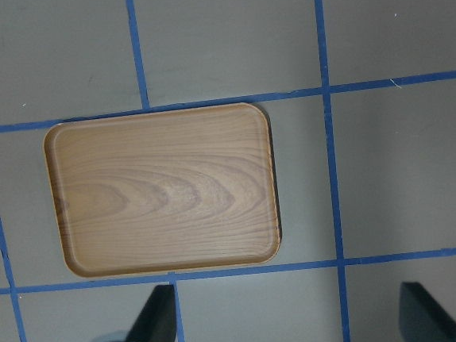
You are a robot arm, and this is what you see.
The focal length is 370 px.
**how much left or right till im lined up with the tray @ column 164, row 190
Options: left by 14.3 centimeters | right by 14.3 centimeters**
left by 14.3 centimeters

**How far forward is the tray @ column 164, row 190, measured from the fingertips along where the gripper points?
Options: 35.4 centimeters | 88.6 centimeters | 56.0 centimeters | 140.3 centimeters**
35.4 centimeters

